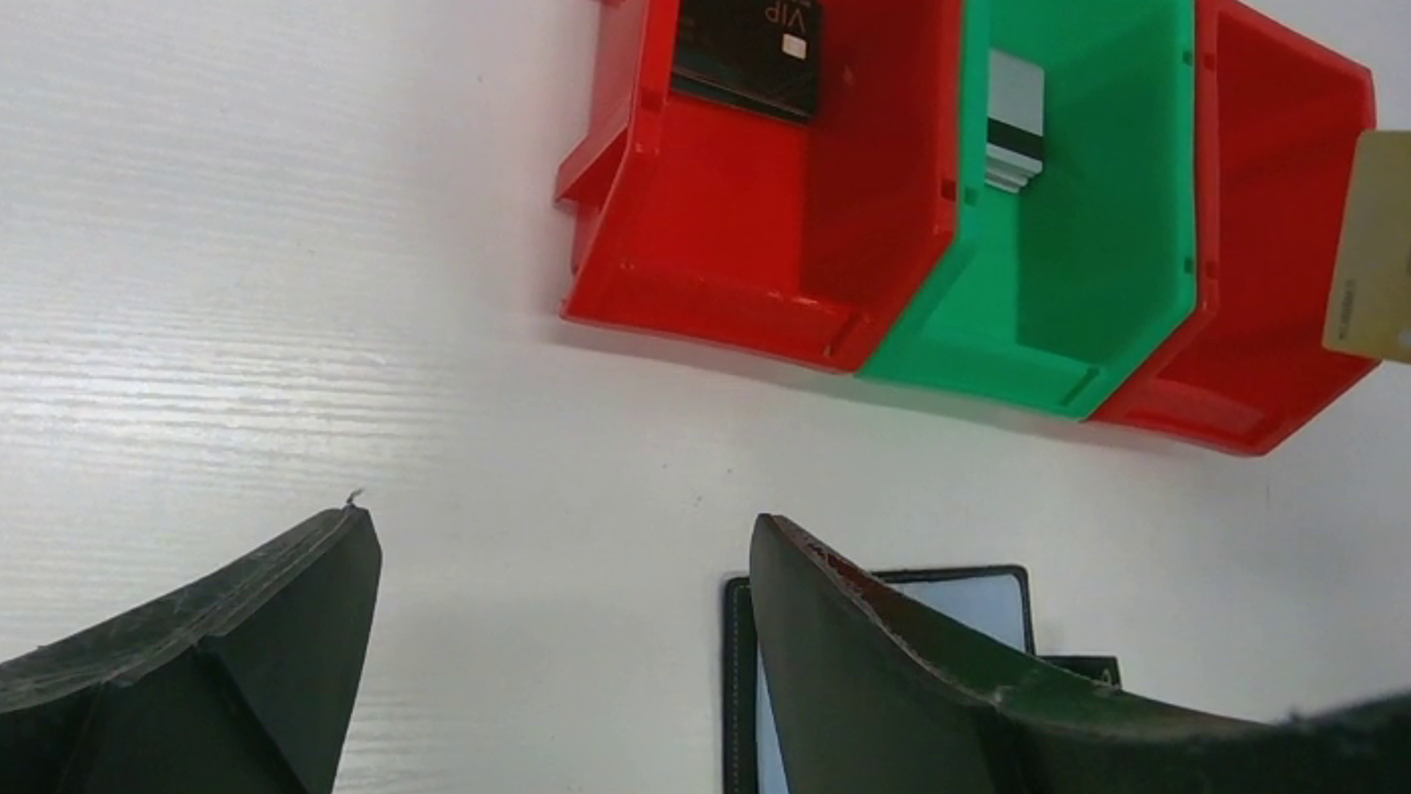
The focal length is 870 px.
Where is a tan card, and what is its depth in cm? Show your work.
Pixel: (1379, 241)
Opposite edges: (1373, 131), (1373, 357)
Apparent span = 357 - 131 = 226 px
Actual span: about 8.3 cm
Depth = focal length * actual span / apparent span = 870 * 8.3 / 226 = 32.0 cm
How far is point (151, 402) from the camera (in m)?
0.271
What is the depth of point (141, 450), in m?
0.269
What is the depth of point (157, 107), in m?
0.279
